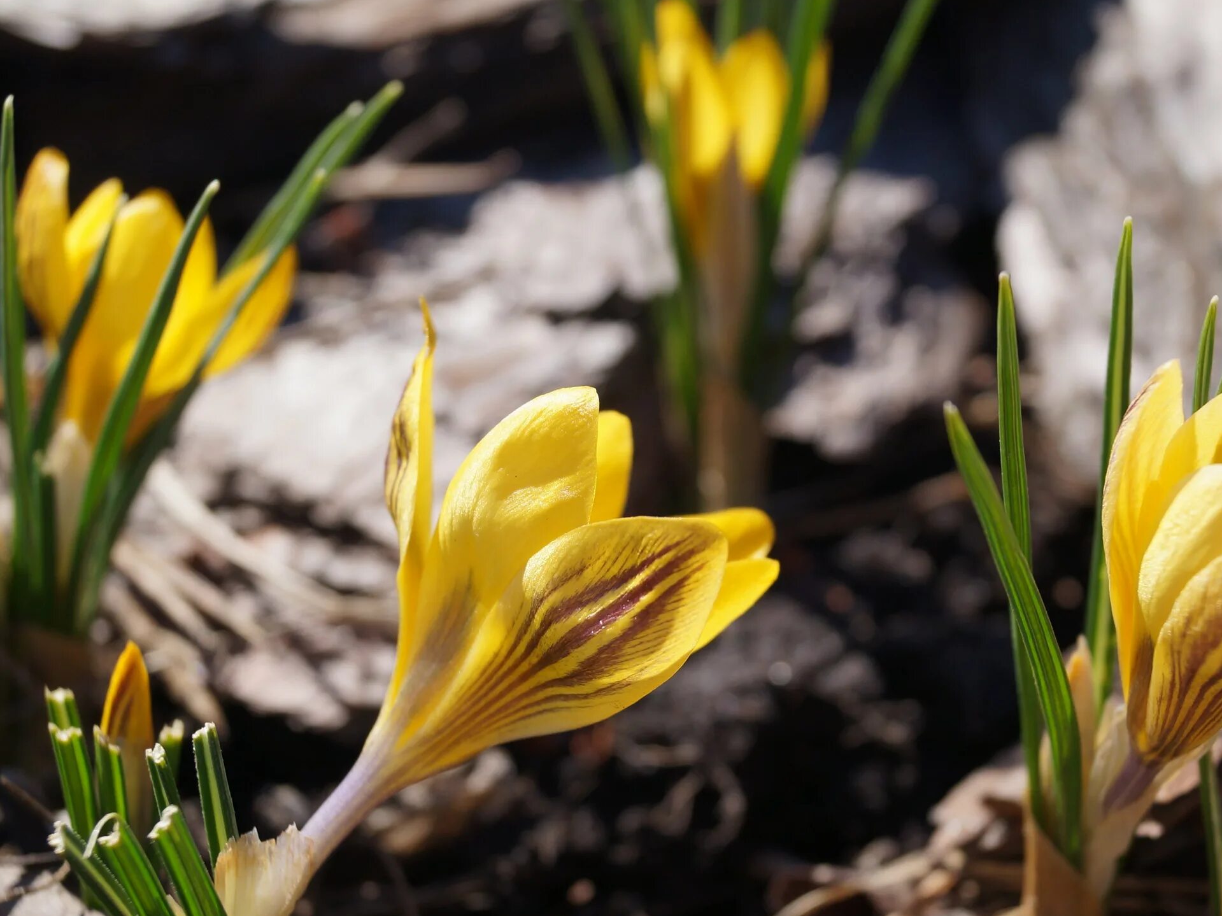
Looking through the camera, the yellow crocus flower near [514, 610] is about 7.4in away.
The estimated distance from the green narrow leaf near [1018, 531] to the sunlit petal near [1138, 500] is 0.7in.
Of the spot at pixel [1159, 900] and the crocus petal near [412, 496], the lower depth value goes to the crocus petal near [412, 496].
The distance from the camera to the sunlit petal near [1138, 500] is 7.4in.
